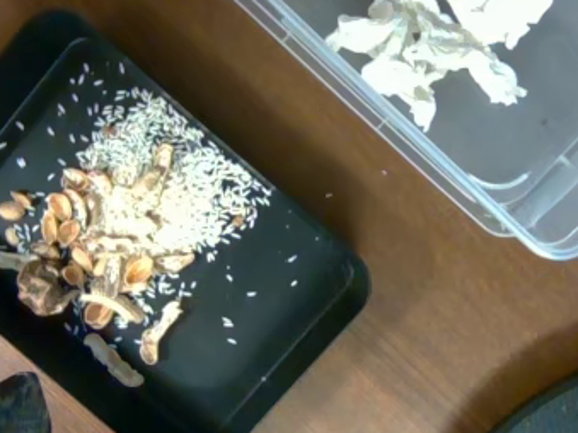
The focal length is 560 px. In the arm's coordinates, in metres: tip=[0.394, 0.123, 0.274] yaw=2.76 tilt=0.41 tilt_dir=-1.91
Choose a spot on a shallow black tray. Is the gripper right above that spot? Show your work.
Shallow black tray: at (219, 382)
Spot straight below the gripper: (328, 239)
Offset right in the image ≈ -0.075 m
Offset up in the image ≈ -0.101 m
Image right, in the arm's axes = (cos(yaw), sin(yaw)) = (cos(2.76), sin(2.76)) = (-0.928, 0.372)
Image up, in the arm's axes = (-sin(yaw), cos(yaw)) = (-0.372, -0.928)
Move = offset right × image right + offset up × image up = -0.075 × (-0.928, 0.372) + (-0.101) × (-0.372, -0.928) = (0.107, 0.066) m
Goal = tip + move = (0.394, 0.123) + (0.107, 0.066) = (0.501, 0.189) m
Length of the move = √(0.107² + 0.066²) = 0.126 m
Lined up (within 0.02 m)? 0.126 ≥ 0.02, so no
